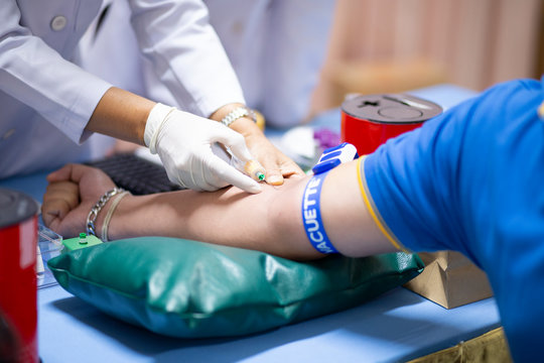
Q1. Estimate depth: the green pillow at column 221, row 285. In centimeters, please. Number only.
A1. 91.2

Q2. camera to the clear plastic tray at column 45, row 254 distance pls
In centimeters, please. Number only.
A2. 103.5

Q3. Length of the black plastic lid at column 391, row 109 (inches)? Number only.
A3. 4.9

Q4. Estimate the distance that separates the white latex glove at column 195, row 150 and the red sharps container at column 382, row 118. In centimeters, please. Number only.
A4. 23.6

